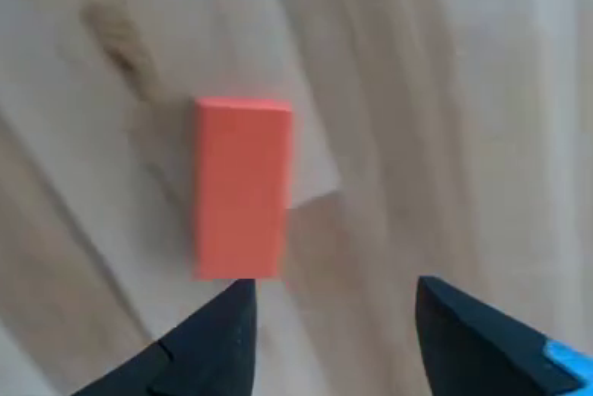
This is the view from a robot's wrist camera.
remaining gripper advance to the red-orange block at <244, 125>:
58 mm.
